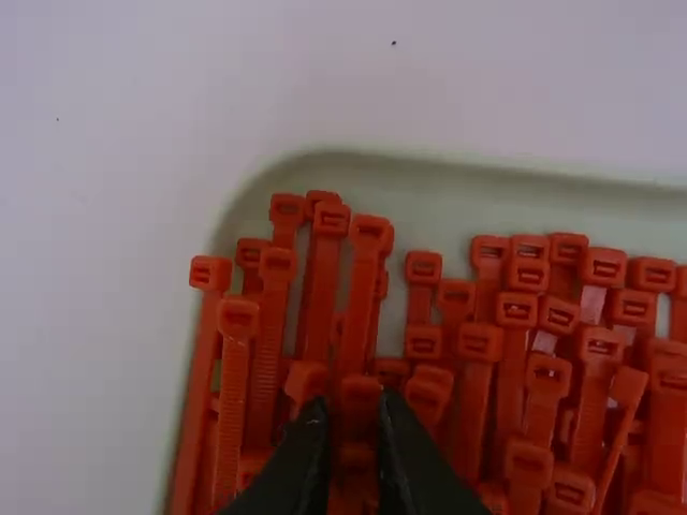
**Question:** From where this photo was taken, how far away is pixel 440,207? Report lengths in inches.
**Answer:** The depth is 4.5 in.

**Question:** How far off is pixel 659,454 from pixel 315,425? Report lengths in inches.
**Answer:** Around 3.1 in, point to point.

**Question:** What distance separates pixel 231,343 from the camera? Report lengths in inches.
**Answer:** It's 3.9 in away.

